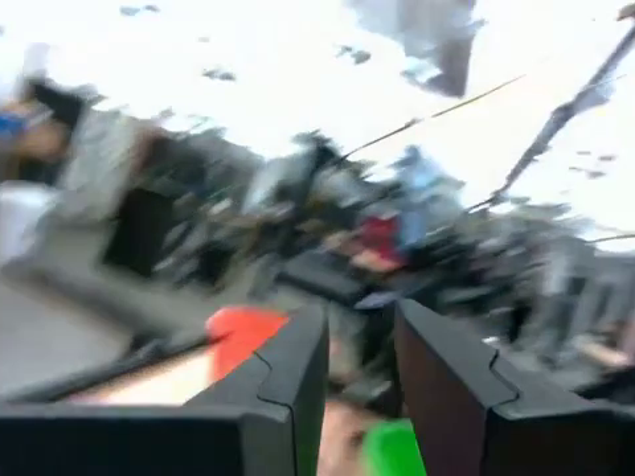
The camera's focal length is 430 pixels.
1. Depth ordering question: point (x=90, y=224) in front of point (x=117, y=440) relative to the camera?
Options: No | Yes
No
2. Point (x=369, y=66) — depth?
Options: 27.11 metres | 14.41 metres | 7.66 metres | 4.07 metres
4.07 metres
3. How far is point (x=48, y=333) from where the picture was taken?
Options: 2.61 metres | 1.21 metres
2.61 metres
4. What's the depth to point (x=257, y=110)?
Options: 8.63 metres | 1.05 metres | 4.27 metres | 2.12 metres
4.27 metres
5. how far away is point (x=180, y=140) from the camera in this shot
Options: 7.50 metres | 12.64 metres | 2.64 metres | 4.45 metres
4.45 metres
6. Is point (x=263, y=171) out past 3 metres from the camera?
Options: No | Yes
Yes
